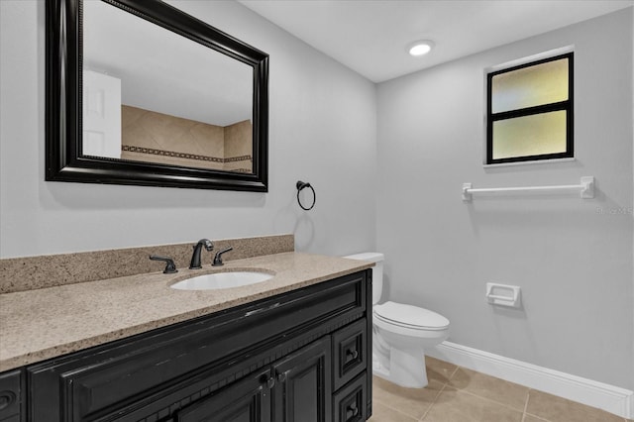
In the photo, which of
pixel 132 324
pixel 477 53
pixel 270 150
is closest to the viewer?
pixel 132 324

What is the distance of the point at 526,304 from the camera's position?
84.2 inches

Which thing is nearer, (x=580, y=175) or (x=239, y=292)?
(x=239, y=292)

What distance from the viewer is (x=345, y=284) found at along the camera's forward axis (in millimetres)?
1418

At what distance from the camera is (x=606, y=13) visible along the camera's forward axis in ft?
6.12

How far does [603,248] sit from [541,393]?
1.01 metres

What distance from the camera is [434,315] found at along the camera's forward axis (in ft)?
7.16

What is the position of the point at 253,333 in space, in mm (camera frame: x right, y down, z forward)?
(-208, 399, 1018)

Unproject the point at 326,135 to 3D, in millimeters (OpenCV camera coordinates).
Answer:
(70, -564, 2324)

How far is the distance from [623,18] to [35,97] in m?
2.97

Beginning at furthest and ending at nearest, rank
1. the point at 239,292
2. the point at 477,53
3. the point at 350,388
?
the point at 477,53, the point at 350,388, the point at 239,292

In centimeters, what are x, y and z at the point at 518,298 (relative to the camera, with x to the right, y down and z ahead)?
(139, 60, 215)

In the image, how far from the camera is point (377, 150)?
2.88 meters

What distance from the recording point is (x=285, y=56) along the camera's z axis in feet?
6.62

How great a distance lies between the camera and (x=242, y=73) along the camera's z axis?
175 centimetres

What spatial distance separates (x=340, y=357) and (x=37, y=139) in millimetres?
1441

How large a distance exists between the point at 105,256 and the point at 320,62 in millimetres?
1848

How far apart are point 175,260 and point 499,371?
2.29 metres

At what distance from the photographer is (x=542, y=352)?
2086 mm

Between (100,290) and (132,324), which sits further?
(100,290)

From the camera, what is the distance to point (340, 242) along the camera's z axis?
2.46m

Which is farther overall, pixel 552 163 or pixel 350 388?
pixel 552 163

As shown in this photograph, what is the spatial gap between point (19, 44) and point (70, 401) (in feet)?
3.86
